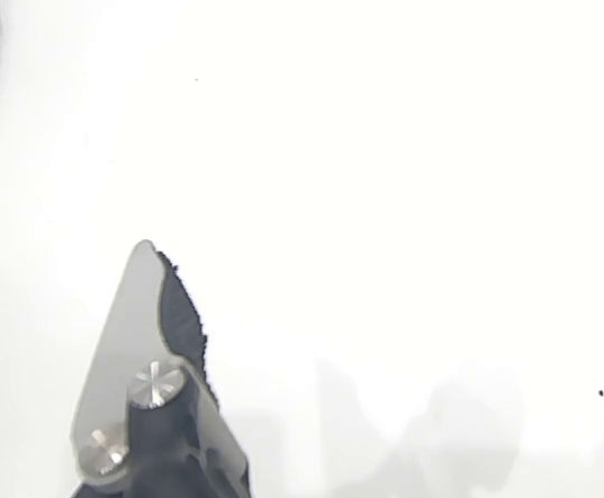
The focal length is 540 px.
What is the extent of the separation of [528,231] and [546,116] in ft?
0.271

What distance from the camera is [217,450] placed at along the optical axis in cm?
8.8

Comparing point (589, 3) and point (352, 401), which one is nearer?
point (352, 401)

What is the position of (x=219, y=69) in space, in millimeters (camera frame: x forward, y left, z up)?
(306, 43, 97)

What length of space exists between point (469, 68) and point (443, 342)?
0.568 ft

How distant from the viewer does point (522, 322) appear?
22.4 centimetres

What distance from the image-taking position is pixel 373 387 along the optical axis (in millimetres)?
216

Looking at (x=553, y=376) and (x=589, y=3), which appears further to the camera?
(x=589, y=3)

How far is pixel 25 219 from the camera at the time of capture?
26.2 centimetres

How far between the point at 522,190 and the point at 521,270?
0.155 ft

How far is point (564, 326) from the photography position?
222 mm

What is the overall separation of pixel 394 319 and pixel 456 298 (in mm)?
29

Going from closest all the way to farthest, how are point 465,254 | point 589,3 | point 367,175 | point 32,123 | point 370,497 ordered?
point 370,497 → point 465,254 → point 367,175 → point 32,123 → point 589,3

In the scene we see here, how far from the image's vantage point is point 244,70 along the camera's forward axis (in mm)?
306

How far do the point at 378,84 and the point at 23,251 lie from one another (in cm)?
18.5

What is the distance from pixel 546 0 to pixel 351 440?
1.031 feet

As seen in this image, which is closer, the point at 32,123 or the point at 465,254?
the point at 465,254

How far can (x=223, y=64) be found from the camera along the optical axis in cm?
30.8

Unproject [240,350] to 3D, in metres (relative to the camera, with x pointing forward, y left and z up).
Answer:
(0.227, 0.023, -0.039)

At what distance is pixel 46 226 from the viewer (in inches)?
10.21

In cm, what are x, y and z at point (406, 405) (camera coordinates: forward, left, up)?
(21.1, -4.1, -6.1)

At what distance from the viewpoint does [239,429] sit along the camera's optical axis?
0.696ft

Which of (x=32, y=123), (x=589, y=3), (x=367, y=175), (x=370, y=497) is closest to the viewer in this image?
(x=370, y=497)
